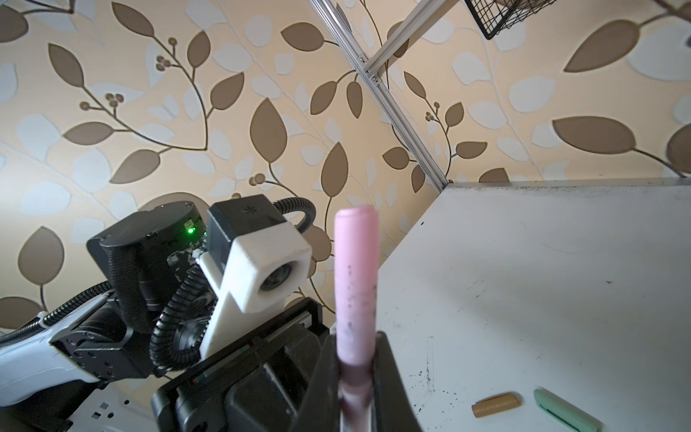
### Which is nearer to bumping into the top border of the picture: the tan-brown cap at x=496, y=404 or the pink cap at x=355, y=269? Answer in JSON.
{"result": "the pink cap"}

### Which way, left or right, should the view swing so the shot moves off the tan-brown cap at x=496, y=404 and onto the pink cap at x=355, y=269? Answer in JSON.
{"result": "left"}

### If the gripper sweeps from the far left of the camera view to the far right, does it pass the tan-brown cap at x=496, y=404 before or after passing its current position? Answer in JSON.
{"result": "after"}

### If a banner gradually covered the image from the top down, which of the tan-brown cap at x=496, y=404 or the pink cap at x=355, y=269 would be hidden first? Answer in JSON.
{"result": "the pink cap"}

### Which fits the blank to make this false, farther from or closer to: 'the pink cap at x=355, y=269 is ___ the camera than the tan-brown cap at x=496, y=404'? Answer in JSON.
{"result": "farther from"}

